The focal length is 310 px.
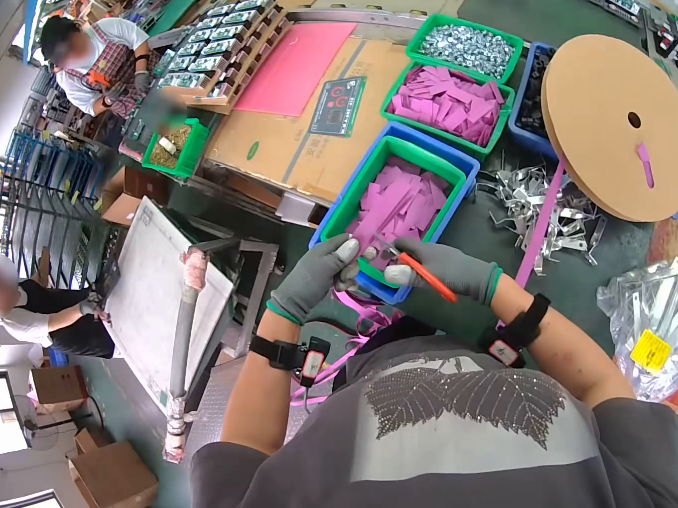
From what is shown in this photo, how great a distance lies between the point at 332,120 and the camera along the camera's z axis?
72.2 centimetres

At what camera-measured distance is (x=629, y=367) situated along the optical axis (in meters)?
0.339

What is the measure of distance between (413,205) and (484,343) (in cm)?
28.9

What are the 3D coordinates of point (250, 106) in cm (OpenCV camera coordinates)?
(-28.0, -44.6, 82.7)

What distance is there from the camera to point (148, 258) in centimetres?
91.1

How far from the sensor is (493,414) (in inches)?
7.17

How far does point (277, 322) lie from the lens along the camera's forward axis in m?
0.378

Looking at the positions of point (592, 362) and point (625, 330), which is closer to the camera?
point (592, 362)

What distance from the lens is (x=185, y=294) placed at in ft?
2.068

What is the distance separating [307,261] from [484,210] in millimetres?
375

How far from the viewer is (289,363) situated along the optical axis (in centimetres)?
37.5

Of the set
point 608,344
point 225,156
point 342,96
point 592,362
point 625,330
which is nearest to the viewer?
point 592,362

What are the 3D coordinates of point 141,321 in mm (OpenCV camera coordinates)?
(-714, 224, 904)

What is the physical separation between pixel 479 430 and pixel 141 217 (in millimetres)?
1164

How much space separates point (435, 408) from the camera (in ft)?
0.688

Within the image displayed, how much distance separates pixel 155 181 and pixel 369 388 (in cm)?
198.9

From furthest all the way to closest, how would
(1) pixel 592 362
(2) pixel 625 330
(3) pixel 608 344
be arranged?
(3) pixel 608 344 → (2) pixel 625 330 → (1) pixel 592 362

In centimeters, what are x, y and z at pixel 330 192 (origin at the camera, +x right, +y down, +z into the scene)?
(-2.2, -14.2, 69.6)

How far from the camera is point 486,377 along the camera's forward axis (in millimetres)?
226

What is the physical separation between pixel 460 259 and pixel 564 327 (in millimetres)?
153

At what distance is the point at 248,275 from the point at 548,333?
4.147 feet

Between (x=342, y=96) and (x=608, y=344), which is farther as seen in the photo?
(x=342, y=96)
